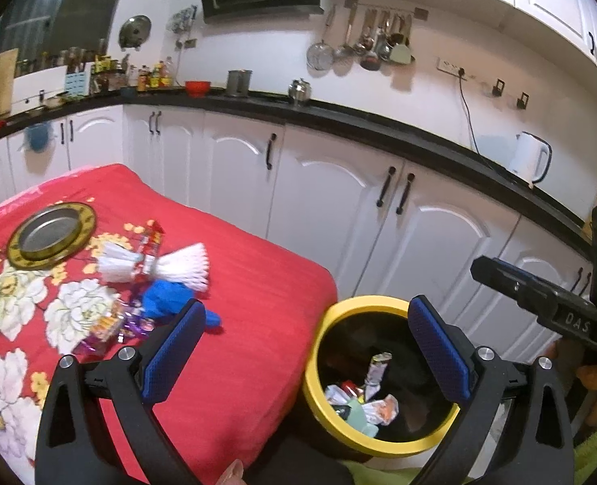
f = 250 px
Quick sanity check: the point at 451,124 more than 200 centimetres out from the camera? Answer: no
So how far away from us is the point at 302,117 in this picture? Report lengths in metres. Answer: 0.681
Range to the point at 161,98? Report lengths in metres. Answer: 0.928
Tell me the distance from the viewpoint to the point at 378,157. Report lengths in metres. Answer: 0.642
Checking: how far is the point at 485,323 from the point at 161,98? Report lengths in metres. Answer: 1.688
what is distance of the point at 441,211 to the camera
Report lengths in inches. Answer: 24.2
